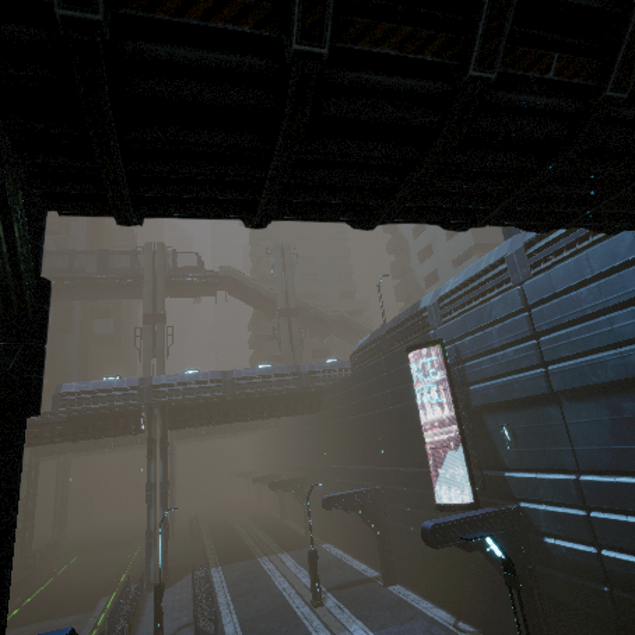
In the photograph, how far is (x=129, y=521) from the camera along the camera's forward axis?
75199mm

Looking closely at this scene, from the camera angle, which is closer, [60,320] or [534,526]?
[534,526]

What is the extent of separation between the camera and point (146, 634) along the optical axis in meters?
24.3

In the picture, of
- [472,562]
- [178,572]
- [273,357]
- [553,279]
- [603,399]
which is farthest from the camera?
[273,357]

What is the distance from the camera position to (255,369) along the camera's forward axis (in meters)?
37.0

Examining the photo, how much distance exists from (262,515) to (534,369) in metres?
52.7

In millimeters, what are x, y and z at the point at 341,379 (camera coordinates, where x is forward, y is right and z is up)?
(33039, 1841, -4371)

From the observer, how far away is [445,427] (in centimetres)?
2045

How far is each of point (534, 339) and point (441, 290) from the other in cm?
658

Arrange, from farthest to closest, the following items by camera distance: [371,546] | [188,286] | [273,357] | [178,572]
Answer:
[273,357]
[188,286]
[178,572]
[371,546]

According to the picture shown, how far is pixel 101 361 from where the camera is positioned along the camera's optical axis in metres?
70.8

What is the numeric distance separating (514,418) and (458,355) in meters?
3.51

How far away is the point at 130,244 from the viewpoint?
77.3m

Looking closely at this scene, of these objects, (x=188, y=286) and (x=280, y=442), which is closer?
(x=188, y=286)

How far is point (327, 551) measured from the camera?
35672mm

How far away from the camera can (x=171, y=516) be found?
51059 mm

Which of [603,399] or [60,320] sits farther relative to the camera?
[60,320]

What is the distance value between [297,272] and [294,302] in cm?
1827

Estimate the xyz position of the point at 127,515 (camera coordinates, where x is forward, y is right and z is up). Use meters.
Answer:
(83.88, -33.24, -34.40)

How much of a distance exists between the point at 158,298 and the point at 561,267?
41.4m

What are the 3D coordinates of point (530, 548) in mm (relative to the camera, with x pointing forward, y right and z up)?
(15447, 7116, -7600)

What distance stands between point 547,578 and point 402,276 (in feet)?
137

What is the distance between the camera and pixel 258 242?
69.5 meters
